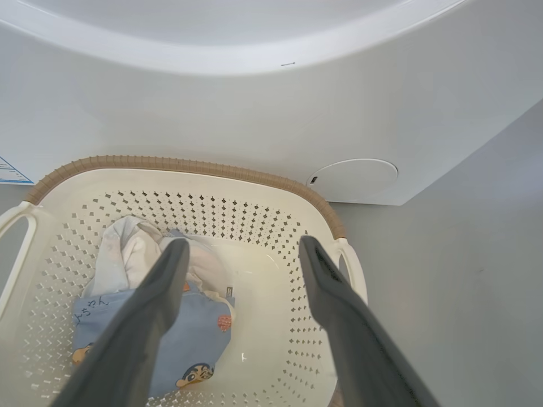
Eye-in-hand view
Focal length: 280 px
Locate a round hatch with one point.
<354, 177>
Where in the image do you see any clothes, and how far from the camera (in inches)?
<195, 334>, 10.8in
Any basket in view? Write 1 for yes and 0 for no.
1
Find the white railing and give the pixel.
Not visible
